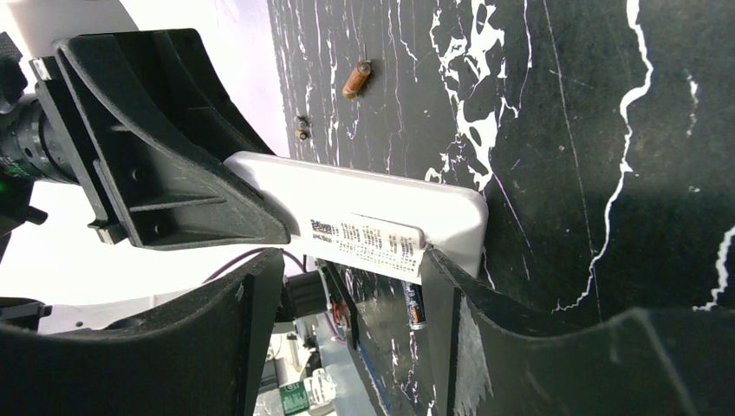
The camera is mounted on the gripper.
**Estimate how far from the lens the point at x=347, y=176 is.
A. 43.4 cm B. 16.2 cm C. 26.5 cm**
B.

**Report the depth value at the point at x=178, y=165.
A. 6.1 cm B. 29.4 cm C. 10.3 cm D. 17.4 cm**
D.

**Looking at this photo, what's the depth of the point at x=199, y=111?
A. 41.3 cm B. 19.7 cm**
B.

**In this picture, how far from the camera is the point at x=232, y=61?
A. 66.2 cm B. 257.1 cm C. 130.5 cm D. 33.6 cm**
A.

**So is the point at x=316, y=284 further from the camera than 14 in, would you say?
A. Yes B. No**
A.

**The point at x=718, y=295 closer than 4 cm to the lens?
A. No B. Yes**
A.

